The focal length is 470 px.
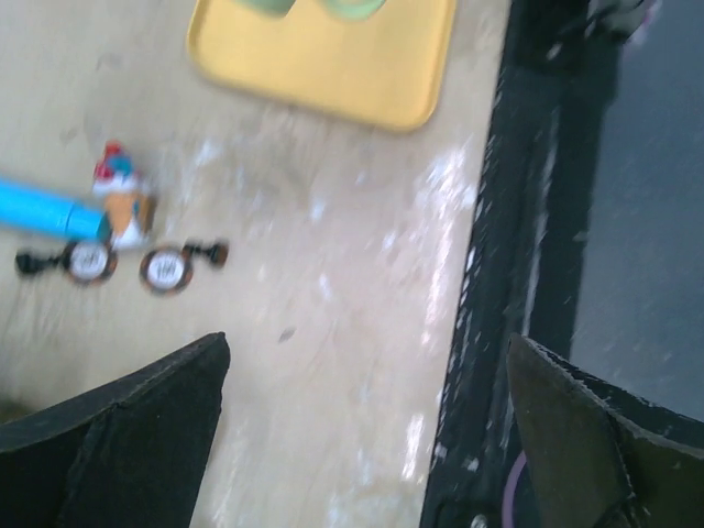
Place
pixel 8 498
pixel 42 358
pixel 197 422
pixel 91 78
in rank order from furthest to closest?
pixel 91 78 → pixel 42 358 → pixel 197 422 → pixel 8 498

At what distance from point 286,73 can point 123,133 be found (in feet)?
0.474

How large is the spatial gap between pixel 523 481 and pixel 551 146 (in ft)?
1.007

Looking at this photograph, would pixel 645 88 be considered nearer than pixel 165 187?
No

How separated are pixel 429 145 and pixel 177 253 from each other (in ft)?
0.778

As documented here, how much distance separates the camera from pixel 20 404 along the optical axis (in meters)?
0.362

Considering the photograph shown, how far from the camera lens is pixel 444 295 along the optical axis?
0.415 m

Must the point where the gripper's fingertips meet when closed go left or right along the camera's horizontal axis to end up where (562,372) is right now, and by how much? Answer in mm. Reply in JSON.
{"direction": "right", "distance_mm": 43}

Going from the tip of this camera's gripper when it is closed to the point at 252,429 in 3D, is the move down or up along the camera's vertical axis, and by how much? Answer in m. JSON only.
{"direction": "down", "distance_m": 0.106}

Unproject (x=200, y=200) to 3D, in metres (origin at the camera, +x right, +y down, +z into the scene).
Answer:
(-0.124, -0.052, 0.401)

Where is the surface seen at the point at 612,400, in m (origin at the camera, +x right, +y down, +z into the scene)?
(0.051, 0.027, 0.087)

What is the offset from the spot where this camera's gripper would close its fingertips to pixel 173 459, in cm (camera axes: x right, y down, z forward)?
(-4.6, 2.0, -3.6)

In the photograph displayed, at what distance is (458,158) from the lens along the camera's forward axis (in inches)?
17.09

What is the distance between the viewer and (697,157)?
45.9cm

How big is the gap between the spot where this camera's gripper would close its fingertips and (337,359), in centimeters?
25.5

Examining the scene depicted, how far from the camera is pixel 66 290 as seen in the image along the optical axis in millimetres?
380

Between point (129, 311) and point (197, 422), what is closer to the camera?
point (197, 422)

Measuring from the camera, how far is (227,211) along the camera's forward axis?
1.322 feet

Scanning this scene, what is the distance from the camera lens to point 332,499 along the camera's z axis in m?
0.381

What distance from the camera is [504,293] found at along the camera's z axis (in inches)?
16.42

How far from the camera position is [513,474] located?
39.3 centimetres

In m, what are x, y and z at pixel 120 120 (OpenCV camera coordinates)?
(-0.188, -0.117, 0.403)

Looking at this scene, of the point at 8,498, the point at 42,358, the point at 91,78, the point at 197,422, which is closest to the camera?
the point at 8,498

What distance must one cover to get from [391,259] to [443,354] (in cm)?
9.5

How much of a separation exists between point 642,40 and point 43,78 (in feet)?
1.849

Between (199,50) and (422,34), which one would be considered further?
(422,34)

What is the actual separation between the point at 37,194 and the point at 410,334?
0.304 metres
